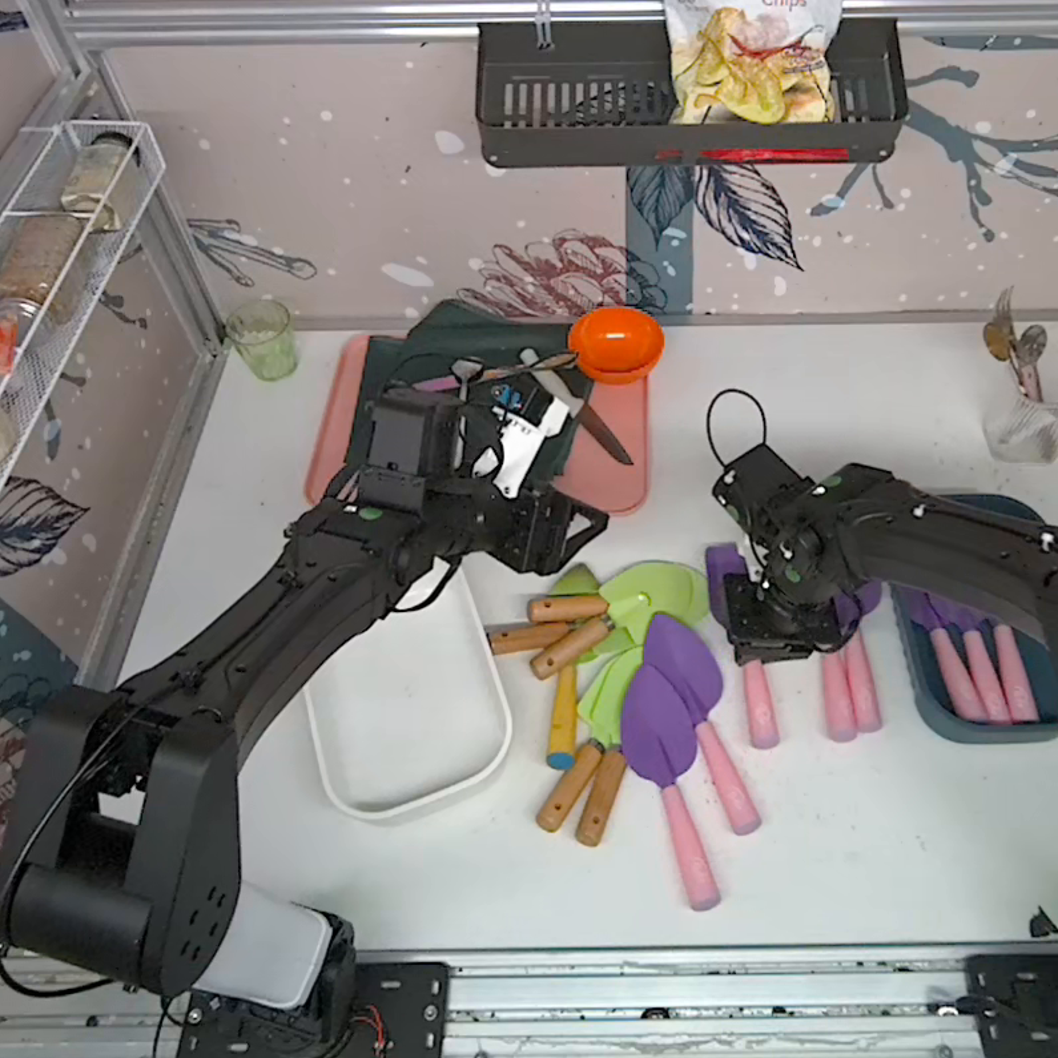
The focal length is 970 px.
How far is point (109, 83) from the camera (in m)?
0.998
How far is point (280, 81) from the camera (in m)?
1.039
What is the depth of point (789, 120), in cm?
88.9
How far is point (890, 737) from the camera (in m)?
0.889
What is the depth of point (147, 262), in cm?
114.5
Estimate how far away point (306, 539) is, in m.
0.620
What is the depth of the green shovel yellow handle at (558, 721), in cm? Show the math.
Real size ≈ 9.2 cm
Edge pixels: (558, 671), (558, 771)
Apparent size = 771 − 671 = 100 px
Depth = focal length × real size ÷ apparent size = 970 × 9.2 ÷ 100 = 89.2 cm
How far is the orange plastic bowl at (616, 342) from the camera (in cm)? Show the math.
Real size ≈ 11.9 cm
Edge pixels: (566, 342), (667, 342)
Apparent size = 667 − 566 = 101 px
Depth = focal length × real size ÷ apparent size = 970 × 11.9 ÷ 101 = 114.3 cm
